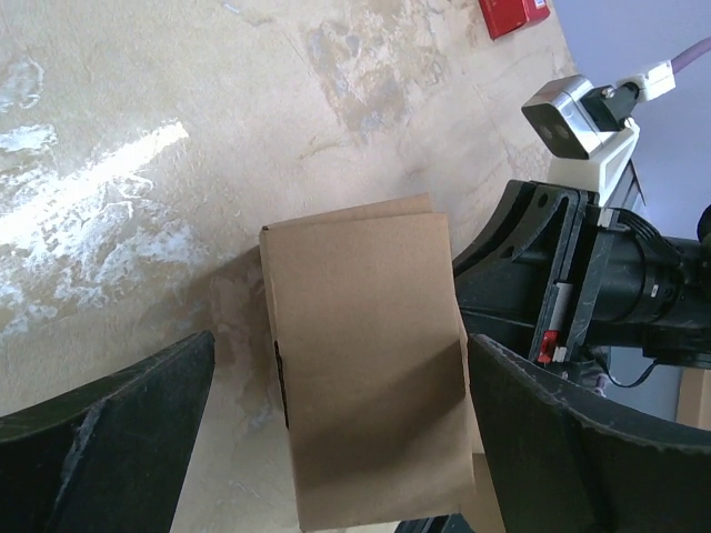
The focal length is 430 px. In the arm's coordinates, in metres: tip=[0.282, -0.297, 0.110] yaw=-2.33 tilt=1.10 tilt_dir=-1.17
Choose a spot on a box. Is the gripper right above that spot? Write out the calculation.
Box: at (367, 321)
Going straight down, the gripper lands at: (338, 341)
Gap right in the image ≈ 0.002 m
Gap up in the image ≈ 0.007 m
Image right, in the arm's axes = (cos(yaw), sin(yaw)) = (cos(-2.33), sin(-2.33)) = (-0.688, -0.725)
Image up, in the arm's axes = (-sin(yaw), cos(yaw)) = (0.725, -0.688)
Move = gap right × image right + gap up × image up = 0.002 × (-0.688, -0.725) + 0.007 × (0.725, -0.688) = (0.004, -0.006) m
New position = tip + move = (0.282, -0.297) + (0.004, -0.006) = (0.286, -0.303) m
Length of the move = √(0.004² + (-0.006)²) = 0.007 m
Lined up (within 0.02 m)? 0.007 < 0.02, so yes
